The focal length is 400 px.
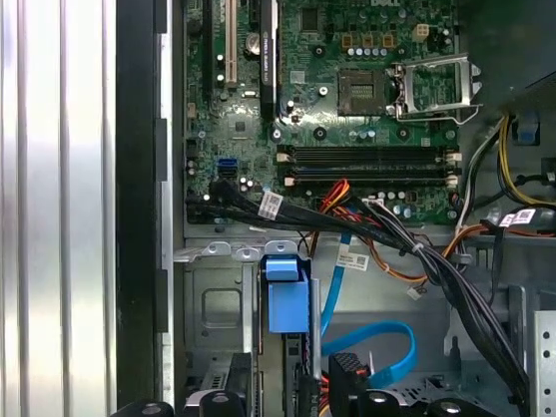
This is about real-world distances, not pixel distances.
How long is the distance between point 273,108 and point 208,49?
0.333ft

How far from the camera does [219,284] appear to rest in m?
0.36

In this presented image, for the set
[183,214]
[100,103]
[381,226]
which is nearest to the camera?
[381,226]

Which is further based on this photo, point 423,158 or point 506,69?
point 423,158

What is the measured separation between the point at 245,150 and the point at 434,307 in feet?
0.75

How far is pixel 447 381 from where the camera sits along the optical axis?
363 mm

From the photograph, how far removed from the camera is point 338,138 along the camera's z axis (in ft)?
1.18

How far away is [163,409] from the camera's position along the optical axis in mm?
102

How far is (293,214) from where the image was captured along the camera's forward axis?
0.28 meters

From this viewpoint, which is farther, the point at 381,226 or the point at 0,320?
the point at 0,320

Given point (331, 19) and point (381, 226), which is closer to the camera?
point (381, 226)

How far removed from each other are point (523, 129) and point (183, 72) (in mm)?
318

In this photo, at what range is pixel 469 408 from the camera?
0.11 meters

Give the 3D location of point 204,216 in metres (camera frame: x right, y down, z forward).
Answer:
(-0.065, 0.008, 0.347)

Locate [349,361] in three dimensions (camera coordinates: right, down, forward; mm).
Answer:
(26, 55, 141)

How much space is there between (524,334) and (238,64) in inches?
12.08

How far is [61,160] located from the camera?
36.3cm

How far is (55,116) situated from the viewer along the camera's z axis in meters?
0.36

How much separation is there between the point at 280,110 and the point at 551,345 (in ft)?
0.85

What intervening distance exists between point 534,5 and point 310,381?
0.938 feet

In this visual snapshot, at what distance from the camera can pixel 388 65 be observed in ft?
1.19

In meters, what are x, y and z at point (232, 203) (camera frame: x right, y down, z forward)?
(-0.035, -0.004, 0.301)

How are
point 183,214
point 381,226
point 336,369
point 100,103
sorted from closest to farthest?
1. point 336,369
2. point 381,226
3. point 183,214
4. point 100,103
